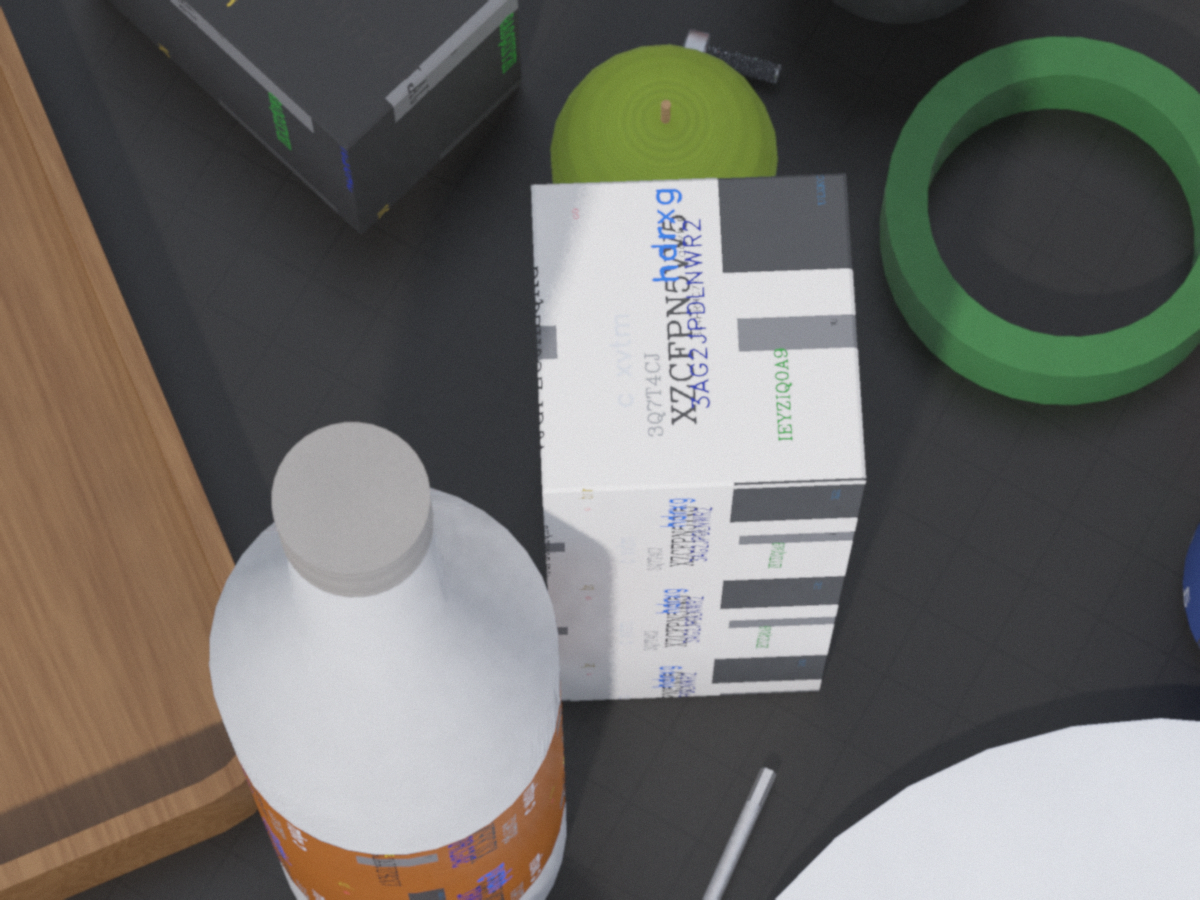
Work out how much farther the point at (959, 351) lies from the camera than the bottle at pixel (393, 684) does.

~247mm.

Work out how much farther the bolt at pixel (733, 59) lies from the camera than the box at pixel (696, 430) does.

~227mm.

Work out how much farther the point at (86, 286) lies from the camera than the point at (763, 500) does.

~204mm.

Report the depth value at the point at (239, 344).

~1056mm.

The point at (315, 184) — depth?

~1061mm.

